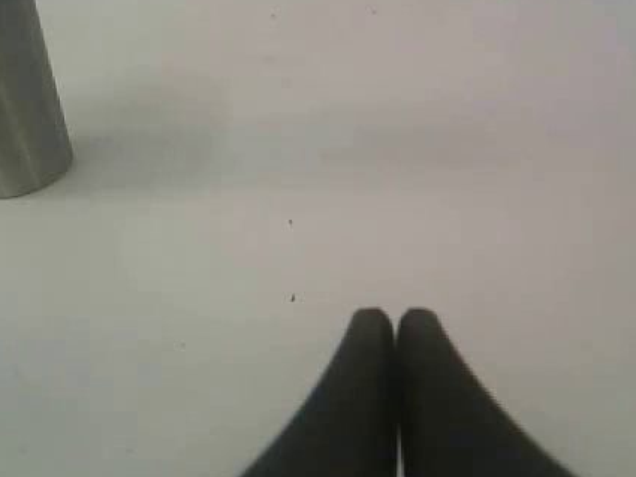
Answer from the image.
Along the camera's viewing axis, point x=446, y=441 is 7.8 cm out.
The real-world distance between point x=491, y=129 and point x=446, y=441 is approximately 41.5 cm.
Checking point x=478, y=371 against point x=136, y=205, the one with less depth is point x=478, y=371.
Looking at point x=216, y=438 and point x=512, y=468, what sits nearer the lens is point x=512, y=468.
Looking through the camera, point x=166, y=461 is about 30.1 cm away.
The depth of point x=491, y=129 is 47.0 cm.
